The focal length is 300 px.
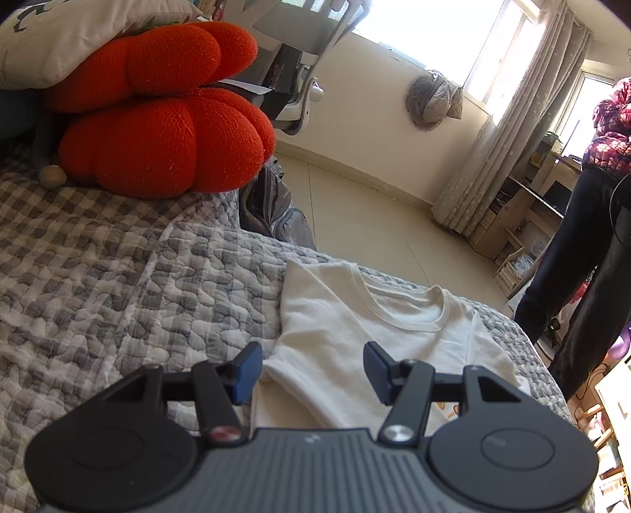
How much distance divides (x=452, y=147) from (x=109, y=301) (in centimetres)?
244.6

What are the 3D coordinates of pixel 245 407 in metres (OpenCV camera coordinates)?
(-0.045, 0.090, 0.186)

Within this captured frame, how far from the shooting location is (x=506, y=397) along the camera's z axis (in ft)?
0.23

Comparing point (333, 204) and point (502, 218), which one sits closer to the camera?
point (333, 204)

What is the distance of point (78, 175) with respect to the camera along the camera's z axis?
0.27 metres

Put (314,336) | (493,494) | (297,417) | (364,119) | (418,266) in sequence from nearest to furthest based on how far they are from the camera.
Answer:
(493,494) < (297,417) < (314,336) < (418,266) < (364,119)

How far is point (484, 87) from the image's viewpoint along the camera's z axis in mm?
1691

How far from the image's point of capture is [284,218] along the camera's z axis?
0.77 meters

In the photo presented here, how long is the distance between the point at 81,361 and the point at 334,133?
216.1cm

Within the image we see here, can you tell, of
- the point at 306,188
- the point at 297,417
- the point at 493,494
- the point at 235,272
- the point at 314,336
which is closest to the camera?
the point at 493,494

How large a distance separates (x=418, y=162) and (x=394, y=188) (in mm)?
291

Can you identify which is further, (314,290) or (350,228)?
(350,228)

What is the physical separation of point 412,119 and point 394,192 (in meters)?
0.62

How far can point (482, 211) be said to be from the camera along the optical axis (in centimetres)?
204.1

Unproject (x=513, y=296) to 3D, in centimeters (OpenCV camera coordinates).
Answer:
(137.9, 12.8, 164.9)

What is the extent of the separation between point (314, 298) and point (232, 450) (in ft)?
0.72

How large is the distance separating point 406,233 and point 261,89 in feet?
4.64

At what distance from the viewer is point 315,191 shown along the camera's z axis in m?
1.71

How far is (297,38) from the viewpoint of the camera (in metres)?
0.68

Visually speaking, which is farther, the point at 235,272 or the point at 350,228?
the point at 350,228

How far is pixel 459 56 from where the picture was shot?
157.0 cm

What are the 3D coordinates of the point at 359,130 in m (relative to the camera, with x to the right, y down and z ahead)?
(0.359, -1.082, 1.960)

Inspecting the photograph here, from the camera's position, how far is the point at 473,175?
1.87 metres
